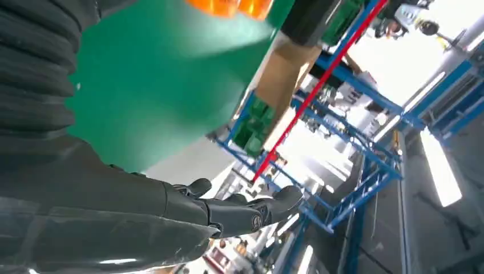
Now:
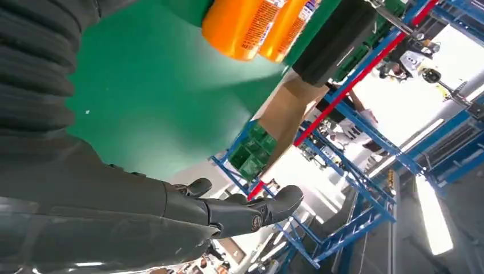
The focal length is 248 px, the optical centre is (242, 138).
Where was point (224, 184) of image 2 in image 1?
[230, 163]
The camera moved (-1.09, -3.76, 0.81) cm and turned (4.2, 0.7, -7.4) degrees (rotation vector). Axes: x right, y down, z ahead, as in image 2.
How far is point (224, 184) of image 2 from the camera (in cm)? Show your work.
Match in image 1: (230, 163)
Lens distortion: small
With the camera's turn undone = (230, 163) rotated by (-4.2, -0.7, 7.4) degrees = (222, 180)
Parallax in y = 180 - 184 = -4 px, too small to triangulate
Depth ≈ 212.6 cm
